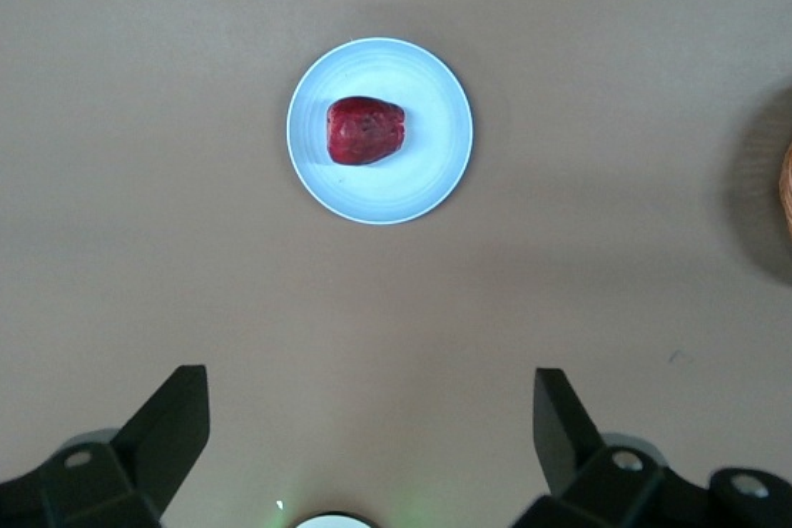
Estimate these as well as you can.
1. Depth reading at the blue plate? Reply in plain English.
From where the picture was taken, the blue plate is about 61.2 centimetres away.
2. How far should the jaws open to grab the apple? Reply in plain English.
From the image, the width of the apple is estimated at 7.8 centimetres.
